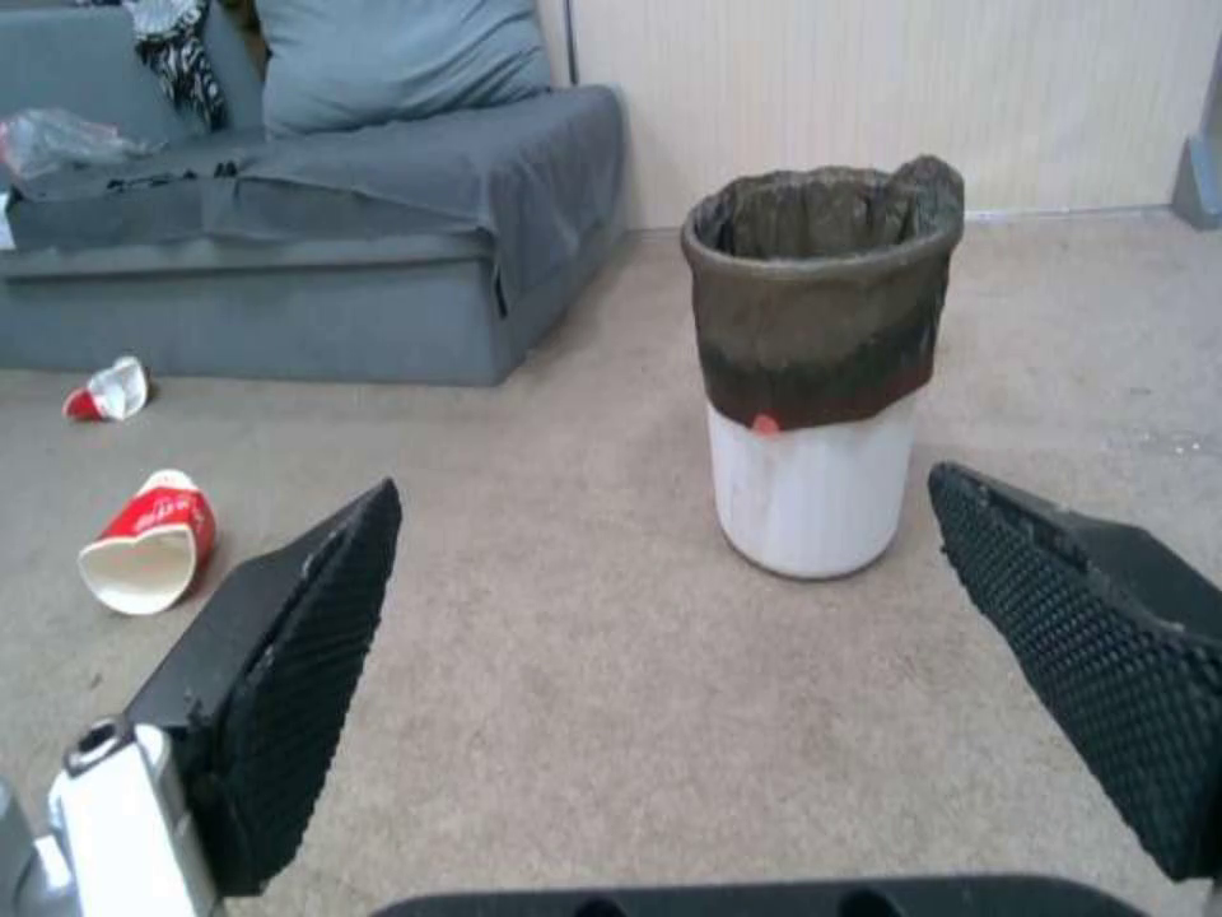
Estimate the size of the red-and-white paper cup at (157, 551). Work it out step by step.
Actual span: about 11.2 cm
Edge pixels: (118, 515), (190, 582)
Span in pixels = sqrt((190 - 118)^2 + (582 - 515)^2) = 98 px
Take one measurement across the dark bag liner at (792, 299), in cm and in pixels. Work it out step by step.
Actual span: about 21.3 cm
Edge pixels: (694, 310), (948, 283)
Span in pixels = sqrt((948 - 694)^2 + (310 - 283)^2) = 255 px
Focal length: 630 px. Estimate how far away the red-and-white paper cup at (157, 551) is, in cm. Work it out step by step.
Distance = focal length * actual span / span in pixels = 630 * 11.2 / 98 = 72.0 cm
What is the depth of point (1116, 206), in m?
1.378
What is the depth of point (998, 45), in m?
1.320
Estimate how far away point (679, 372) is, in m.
1.022
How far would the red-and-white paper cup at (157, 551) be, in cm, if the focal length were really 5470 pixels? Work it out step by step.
Distance = focal length * actual span / span in pixels = 5470 * 11.2 / 98 = 625.1 cm
